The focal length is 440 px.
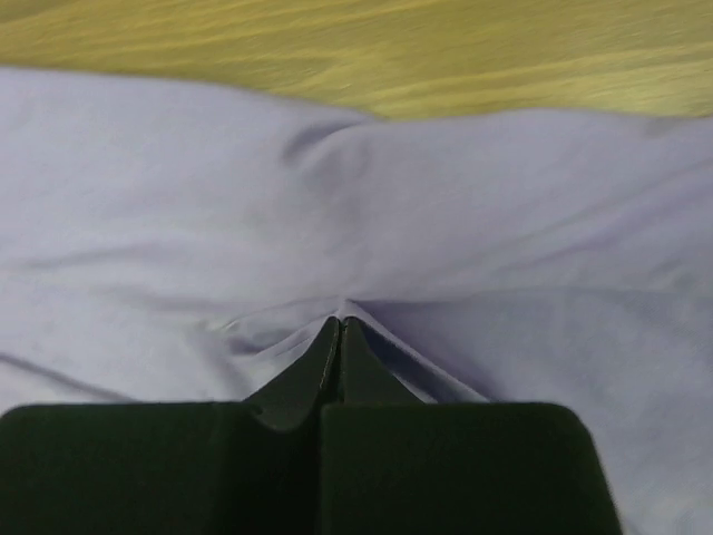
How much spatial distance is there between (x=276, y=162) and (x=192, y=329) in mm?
89

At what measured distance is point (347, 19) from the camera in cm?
15.0

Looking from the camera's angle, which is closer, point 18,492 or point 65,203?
point 18,492

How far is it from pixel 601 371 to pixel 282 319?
12.1cm

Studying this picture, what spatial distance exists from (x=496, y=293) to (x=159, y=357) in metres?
0.16

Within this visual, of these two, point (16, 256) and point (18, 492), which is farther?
point (16, 256)

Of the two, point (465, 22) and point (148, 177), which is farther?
point (148, 177)

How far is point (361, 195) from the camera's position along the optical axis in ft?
0.53

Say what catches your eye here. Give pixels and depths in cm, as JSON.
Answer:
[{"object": "lavender cloth", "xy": [345, 251], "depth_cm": 16.7}]

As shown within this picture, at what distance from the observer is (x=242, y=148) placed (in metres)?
0.17

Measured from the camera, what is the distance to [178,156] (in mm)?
181

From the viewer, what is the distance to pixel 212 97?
0.556ft

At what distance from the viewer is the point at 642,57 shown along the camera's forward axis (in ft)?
0.42

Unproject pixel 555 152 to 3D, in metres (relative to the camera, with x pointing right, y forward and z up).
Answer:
(0.061, 0.135, 0.037)

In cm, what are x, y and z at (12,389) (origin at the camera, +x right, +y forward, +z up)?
(-20.6, 25.6, -7.1)

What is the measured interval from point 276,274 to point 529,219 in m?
0.10

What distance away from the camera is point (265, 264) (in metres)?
0.18

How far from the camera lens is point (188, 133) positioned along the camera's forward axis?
17.7cm
